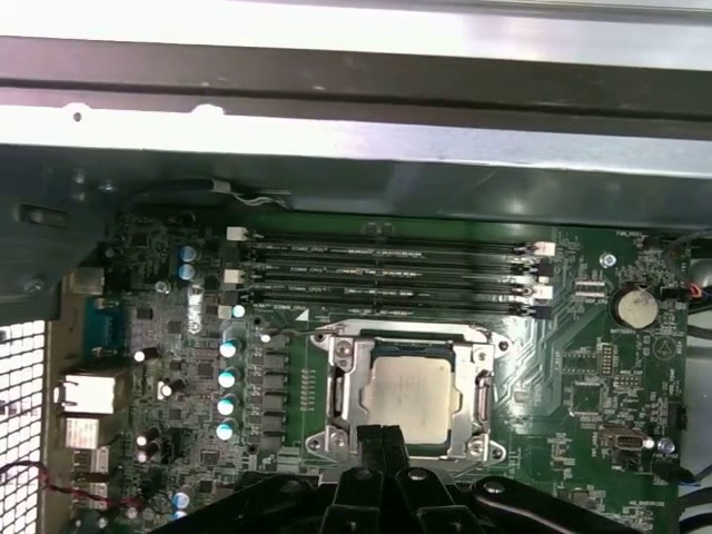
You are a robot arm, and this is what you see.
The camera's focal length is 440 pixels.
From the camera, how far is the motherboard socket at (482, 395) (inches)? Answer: Relative to the camera, the motherboard socket at (482, 395) sits at a depth of 8.6 in.
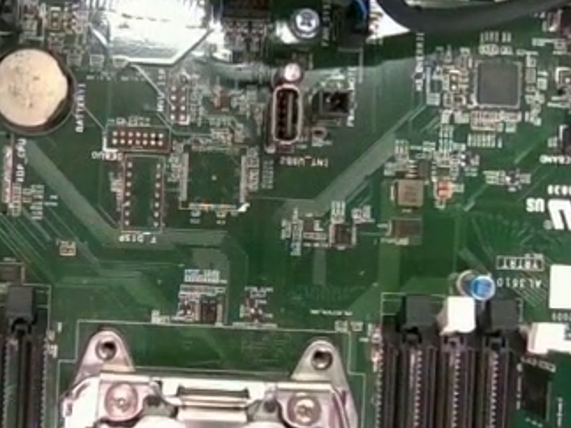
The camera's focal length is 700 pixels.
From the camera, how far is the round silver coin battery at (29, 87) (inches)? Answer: Relative to the camera, the round silver coin battery at (29, 87) sits at a depth of 6.7 in.
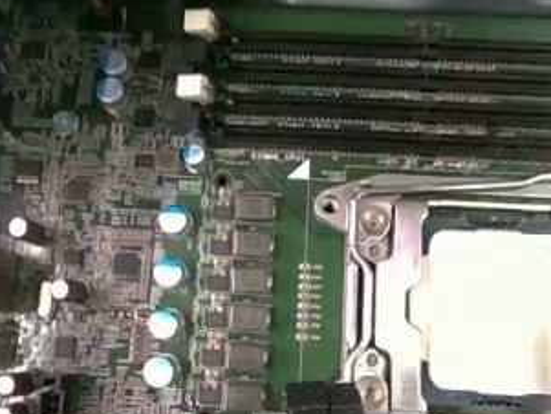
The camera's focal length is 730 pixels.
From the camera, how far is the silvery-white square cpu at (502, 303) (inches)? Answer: Relative to the camera, the silvery-white square cpu at (502, 303) sits at a depth of 7.9 in.
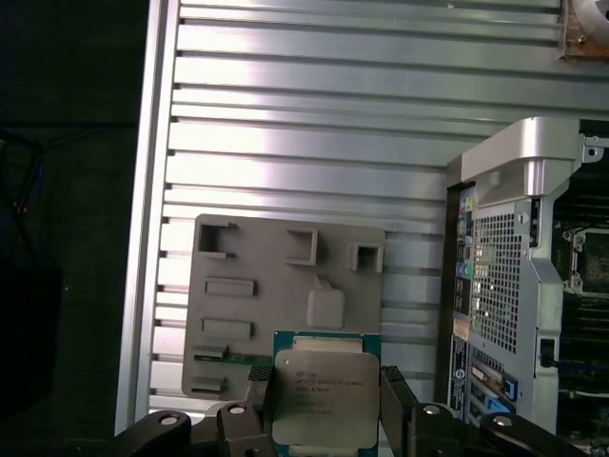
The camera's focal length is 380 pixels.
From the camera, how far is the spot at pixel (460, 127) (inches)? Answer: Relative to the camera, the spot at pixel (460, 127) sits at a depth of 17.3 in.
